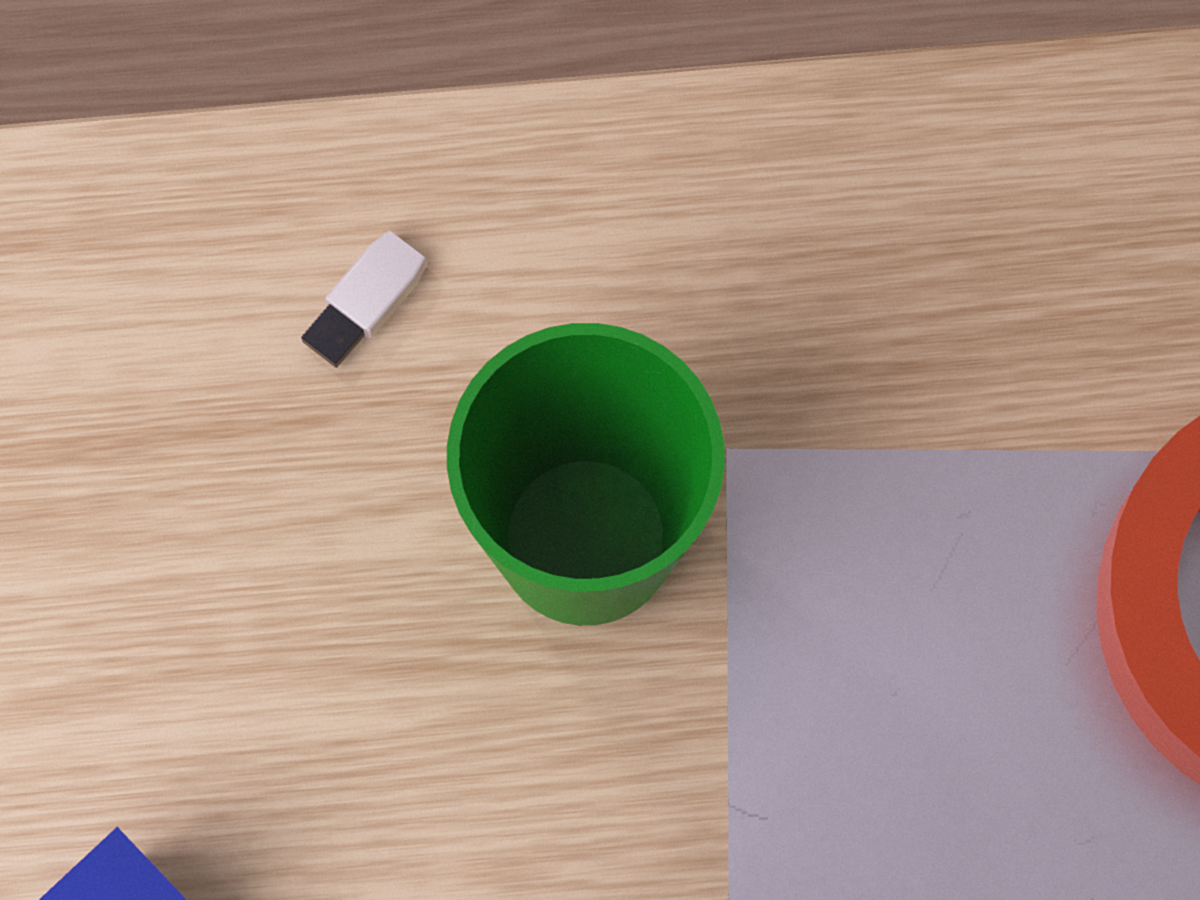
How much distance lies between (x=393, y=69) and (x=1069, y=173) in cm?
95.7

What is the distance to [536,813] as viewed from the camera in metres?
0.841

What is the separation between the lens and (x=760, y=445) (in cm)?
86.7

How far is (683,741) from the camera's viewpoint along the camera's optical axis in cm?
84.6

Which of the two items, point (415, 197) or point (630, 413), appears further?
point (415, 197)

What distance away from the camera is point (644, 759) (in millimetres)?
845

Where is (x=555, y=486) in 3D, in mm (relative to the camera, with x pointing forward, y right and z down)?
(860, -12, 10)

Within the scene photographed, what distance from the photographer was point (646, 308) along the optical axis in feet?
2.877

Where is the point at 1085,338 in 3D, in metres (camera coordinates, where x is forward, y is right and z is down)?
(0.875, 0.129, -0.030)

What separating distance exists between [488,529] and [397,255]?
0.099 m

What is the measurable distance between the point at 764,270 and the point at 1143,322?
10.2cm

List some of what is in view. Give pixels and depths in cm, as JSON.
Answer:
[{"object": "cup", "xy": [585, 467], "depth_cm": 86.1}]

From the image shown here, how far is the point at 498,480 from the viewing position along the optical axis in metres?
0.832

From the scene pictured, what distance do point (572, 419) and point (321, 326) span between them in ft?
0.258

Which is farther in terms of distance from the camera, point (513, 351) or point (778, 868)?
point (778, 868)

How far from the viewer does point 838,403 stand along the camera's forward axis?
0.870 metres

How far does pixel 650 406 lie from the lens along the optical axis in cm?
81.3
